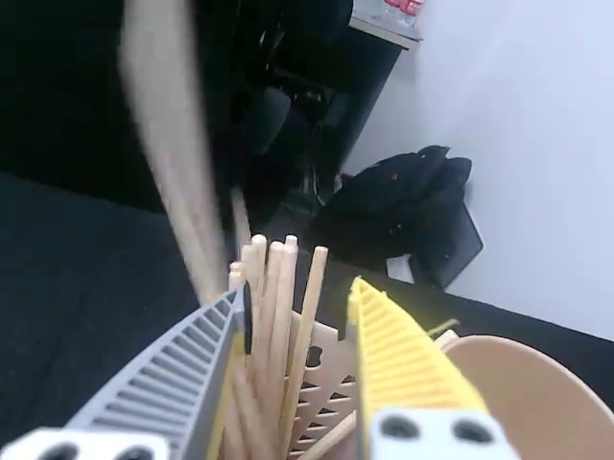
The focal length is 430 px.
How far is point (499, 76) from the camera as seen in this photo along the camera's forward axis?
3.241 ft

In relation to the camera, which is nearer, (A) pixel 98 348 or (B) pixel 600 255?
(A) pixel 98 348

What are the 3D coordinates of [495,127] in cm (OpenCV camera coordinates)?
(42.8, -22.9, 98.7)

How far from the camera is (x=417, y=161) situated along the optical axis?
1178 mm

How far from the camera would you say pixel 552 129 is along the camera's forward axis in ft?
2.729

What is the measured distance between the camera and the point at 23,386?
31.4 centimetres

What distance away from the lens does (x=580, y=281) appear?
748mm

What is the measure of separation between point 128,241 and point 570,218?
0.731 metres

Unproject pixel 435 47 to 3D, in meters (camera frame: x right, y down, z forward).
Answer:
(0.357, -0.505, 1.211)

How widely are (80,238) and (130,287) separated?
0.093 metres

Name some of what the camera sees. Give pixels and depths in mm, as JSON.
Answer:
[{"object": "wall", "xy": [538, 116], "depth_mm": 868}]

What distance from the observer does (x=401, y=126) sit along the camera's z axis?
1337 millimetres

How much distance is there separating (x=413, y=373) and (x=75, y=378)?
32.1 cm

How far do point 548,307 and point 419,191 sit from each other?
1.480ft

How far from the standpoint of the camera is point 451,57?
1.149m

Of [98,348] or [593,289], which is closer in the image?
[98,348]

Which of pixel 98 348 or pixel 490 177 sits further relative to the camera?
pixel 490 177

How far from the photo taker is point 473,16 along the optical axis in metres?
1.080
